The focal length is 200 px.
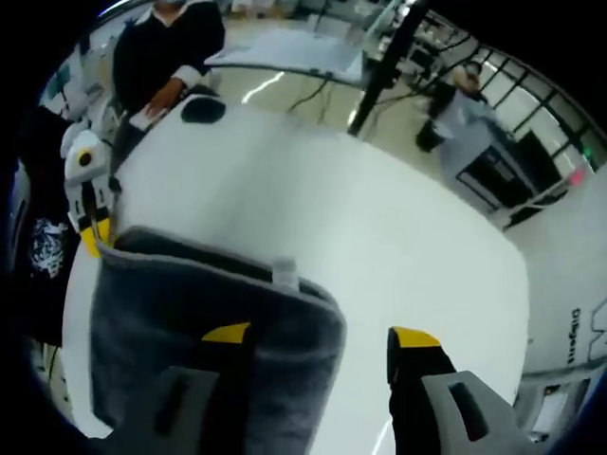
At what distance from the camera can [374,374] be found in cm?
21.4

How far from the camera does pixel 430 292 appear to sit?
0.919 feet

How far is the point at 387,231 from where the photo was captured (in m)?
0.299

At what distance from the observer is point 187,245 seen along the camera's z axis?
0.217 metres

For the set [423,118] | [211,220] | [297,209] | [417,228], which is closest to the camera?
[211,220]

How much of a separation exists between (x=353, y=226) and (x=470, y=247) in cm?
29.6

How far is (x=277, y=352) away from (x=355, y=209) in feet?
0.727

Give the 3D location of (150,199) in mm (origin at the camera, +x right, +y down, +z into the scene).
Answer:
(-250, -55, 222)

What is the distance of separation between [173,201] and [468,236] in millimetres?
560

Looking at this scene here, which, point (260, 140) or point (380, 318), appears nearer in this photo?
point (380, 318)

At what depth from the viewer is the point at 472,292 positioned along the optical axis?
0.307 metres

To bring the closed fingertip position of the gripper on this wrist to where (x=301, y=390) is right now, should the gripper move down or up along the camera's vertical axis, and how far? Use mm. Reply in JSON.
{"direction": "down", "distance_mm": 119}

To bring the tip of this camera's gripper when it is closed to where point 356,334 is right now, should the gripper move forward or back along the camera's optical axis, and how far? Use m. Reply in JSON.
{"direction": "forward", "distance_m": 0.103}

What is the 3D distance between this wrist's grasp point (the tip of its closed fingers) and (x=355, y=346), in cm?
13.4

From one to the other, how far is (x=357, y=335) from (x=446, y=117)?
239.1 centimetres

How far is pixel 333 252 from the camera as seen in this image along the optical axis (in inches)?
10.39

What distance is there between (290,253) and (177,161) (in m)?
0.241

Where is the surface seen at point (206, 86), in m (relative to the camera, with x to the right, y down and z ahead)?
(-0.430, -0.585, 0.531)

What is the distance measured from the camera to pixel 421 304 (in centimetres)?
26.9

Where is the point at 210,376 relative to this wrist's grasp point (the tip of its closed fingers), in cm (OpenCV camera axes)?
(-5.3, 0.0, -7.1)

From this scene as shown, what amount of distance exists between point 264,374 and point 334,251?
0.584 ft

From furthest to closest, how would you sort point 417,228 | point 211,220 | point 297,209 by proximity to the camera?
1. point 417,228
2. point 297,209
3. point 211,220

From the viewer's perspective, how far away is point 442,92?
1.609 metres

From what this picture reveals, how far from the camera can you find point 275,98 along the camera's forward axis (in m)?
1.412

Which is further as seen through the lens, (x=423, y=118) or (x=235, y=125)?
(x=423, y=118)

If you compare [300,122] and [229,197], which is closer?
[229,197]

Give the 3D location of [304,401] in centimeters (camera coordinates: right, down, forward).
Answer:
(-1.3, 19.1, 17.4)
